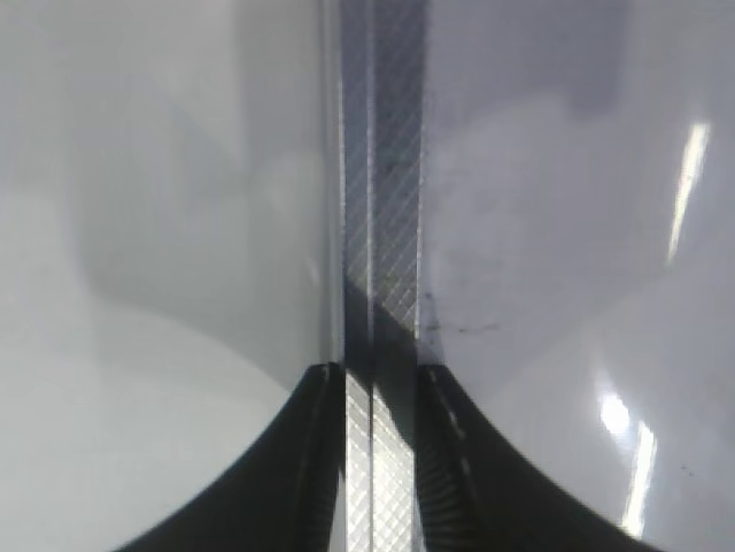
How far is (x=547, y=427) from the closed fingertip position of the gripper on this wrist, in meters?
0.04

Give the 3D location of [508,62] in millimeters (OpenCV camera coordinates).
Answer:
(26, -36, 104)

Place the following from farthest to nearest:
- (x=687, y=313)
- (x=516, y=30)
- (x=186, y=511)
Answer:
(x=687, y=313) → (x=516, y=30) → (x=186, y=511)

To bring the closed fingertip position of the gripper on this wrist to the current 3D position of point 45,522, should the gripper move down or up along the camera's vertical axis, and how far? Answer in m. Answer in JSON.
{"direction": "down", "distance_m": 0.024}

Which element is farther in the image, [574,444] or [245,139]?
[574,444]

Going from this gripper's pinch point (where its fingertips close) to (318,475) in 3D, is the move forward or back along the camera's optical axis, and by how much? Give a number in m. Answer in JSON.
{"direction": "back", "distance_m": 0.034}

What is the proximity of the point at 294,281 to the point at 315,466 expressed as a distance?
41 millimetres

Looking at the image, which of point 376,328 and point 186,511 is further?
point 376,328

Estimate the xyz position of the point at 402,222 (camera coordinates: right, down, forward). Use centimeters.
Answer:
(0.7, -0.7, 10.9)

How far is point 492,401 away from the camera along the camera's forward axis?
5.01 inches

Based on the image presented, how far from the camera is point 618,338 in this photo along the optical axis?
129 millimetres

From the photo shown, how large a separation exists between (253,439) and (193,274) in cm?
4.0

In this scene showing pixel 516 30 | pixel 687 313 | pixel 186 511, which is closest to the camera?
pixel 186 511

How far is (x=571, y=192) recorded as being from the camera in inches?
4.51

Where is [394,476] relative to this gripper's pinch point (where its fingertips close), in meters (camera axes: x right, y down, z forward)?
(0.004, 0.017, 0.005)

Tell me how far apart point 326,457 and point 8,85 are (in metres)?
0.08

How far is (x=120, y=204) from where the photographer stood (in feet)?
0.34

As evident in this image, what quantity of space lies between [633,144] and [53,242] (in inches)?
4.42

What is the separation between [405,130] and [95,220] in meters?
0.06

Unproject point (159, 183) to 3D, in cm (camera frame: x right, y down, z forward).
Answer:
(-3.8, -1.4, 10.4)

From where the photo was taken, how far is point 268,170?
10.6 cm

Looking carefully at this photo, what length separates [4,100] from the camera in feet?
0.31

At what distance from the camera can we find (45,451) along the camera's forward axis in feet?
0.38

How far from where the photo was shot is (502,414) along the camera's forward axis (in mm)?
129

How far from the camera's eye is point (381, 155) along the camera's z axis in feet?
0.34

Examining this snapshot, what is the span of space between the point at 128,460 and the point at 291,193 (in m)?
0.07
